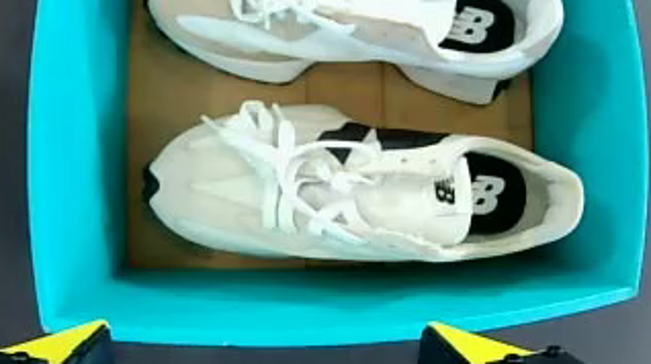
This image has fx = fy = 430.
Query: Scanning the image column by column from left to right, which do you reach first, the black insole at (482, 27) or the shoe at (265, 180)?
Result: the shoe
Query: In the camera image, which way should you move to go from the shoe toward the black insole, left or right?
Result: right
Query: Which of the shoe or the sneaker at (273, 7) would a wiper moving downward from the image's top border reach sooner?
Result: the sneaker
